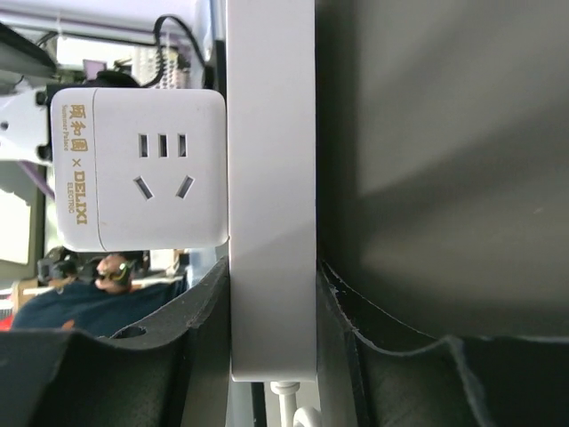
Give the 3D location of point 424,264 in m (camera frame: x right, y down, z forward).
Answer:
(0.037, 0.013, 0.092)

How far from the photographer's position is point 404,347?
62 millimetres

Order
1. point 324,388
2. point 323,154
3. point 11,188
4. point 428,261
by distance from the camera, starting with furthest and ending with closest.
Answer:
1. point 11,188
2. point 323,154
3. point 324,388
4. point 428,261

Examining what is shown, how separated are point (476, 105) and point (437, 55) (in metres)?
0.019

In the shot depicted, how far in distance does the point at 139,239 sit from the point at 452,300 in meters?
0.099

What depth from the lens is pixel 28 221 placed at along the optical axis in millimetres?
2251

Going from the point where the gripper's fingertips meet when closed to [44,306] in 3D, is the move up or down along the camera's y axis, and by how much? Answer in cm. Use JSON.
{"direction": "down", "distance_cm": 26.8}

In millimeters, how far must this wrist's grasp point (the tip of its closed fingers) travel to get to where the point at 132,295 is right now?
1182

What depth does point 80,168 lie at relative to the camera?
116 mm

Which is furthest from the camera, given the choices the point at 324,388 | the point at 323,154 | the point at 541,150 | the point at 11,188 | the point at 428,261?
the point at 11,188

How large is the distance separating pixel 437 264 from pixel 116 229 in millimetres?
102

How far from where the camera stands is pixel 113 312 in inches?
44.76

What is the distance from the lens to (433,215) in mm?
88

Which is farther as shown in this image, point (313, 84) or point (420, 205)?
point (313, 84)

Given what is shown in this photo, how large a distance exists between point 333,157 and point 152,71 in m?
0.667

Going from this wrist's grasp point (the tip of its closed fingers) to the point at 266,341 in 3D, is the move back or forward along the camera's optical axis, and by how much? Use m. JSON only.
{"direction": "back", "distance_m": 0.028}

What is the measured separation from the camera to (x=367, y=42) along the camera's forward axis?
0.114 metres

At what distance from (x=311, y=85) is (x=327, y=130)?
0.088 feet

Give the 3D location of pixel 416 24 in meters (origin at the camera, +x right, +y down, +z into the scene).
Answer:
(0.035, -0.051, 0.092)

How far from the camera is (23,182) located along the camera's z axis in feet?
7.577

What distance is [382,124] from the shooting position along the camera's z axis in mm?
107

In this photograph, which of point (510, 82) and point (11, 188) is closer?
point (510, 82)

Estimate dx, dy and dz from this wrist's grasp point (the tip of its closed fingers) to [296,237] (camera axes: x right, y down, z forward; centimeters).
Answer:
(0.8, -1.3, -2.7)

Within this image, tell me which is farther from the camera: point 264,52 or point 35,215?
point 35,215

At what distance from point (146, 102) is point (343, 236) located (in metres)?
0.085

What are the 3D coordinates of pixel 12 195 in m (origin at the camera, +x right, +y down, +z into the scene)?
(-1.782, -0.139, 2.258)

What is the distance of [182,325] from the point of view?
7.8 centimetres
